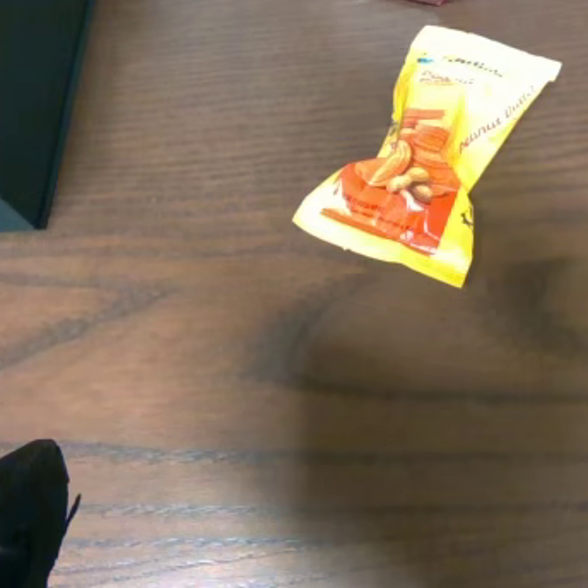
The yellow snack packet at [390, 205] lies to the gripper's right.
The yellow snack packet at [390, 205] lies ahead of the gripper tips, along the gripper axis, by 5 in.
